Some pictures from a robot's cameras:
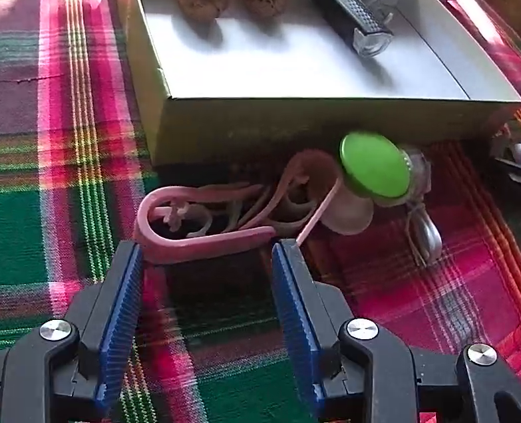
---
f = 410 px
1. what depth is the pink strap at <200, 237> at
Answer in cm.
12.7
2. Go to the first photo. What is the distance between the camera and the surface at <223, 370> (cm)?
12.6
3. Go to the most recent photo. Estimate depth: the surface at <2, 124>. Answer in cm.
13.7
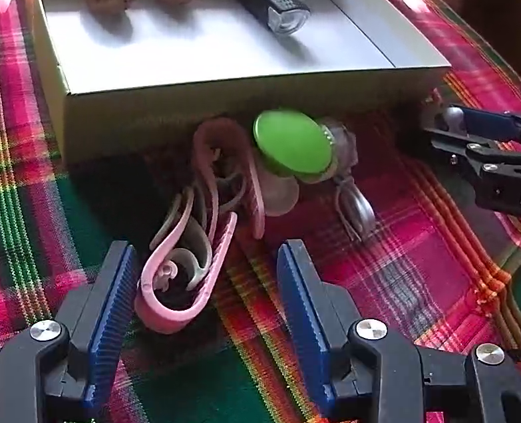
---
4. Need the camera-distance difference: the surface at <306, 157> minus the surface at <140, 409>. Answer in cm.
3.8
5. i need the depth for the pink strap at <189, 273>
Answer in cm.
13.1
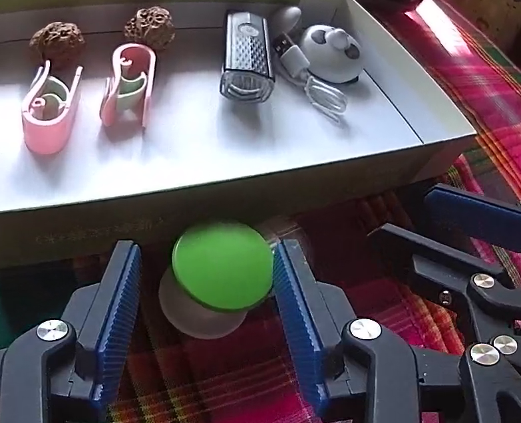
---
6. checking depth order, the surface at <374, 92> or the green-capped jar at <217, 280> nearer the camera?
green-capped jar at <217, 280>
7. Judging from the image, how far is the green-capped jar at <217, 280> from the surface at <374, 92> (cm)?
18.7
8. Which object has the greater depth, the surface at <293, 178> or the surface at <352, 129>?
surface at <352, 129>
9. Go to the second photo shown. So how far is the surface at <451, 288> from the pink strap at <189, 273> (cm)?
13.1
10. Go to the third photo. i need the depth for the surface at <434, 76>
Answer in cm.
30.2
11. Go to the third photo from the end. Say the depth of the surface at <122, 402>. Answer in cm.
11.0
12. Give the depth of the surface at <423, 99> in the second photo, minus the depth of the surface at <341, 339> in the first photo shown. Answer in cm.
18.3
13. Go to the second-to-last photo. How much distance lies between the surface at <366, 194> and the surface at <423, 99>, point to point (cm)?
11.7
